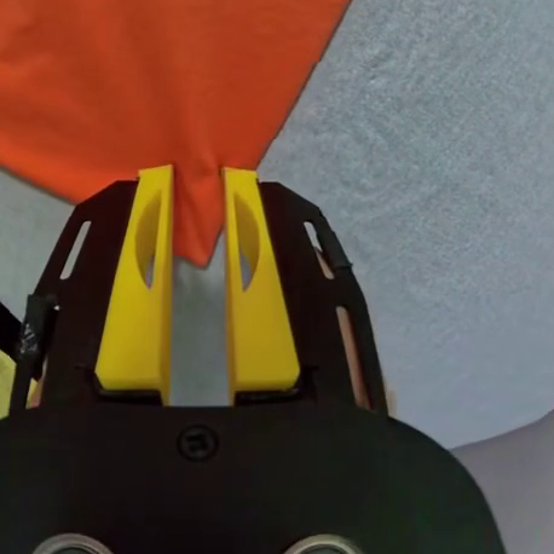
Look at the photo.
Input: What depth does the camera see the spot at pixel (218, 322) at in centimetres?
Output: 36.7
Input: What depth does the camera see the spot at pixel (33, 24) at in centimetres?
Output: 15.7
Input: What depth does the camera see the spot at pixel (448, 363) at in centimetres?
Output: 44.0
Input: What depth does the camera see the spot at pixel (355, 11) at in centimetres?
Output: 19.3
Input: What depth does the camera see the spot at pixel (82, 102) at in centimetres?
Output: 20.3
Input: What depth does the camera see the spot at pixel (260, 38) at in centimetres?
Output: 19.1
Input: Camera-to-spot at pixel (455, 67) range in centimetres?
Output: 22.2
